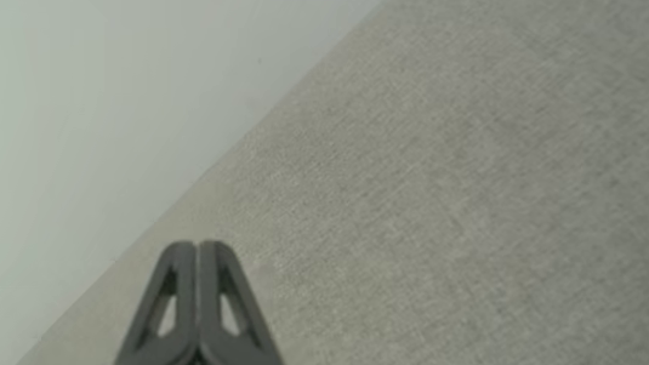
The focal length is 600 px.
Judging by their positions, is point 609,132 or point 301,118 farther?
point 301,118

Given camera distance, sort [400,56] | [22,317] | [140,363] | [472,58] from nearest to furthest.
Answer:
[140,363] < [472,58] < [400,56] < [22,317]

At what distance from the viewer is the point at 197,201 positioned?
43.4 centimetres

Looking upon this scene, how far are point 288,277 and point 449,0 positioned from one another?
175 millimetres

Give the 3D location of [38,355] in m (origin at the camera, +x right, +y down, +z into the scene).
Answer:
(-0.245, 0.150, 0.469)

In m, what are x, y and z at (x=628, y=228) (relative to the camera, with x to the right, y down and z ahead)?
(0.087, 0.014, 0.195)

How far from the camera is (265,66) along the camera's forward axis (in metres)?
0.63

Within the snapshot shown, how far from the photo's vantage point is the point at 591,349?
0.18 m

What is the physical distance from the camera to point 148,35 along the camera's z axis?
0.59 meters

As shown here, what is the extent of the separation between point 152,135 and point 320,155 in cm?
35.5

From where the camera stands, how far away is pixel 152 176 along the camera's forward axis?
2.176 feet

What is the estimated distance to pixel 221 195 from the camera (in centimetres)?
40.4

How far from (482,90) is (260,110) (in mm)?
401

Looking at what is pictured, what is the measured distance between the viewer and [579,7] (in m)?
0.27

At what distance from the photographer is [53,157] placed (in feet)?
2.05

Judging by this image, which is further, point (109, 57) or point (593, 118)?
point (109, 57)

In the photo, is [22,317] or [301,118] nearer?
[301,118]

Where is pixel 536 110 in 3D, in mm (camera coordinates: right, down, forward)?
(78, -26, 247)

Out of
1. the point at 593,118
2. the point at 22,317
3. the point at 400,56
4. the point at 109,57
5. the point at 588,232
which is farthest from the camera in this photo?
the point at 22,317

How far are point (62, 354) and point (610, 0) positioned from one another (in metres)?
0.41

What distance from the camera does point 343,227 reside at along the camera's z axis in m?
0.28

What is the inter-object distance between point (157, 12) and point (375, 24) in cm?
27.2

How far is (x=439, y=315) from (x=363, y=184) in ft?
0.30
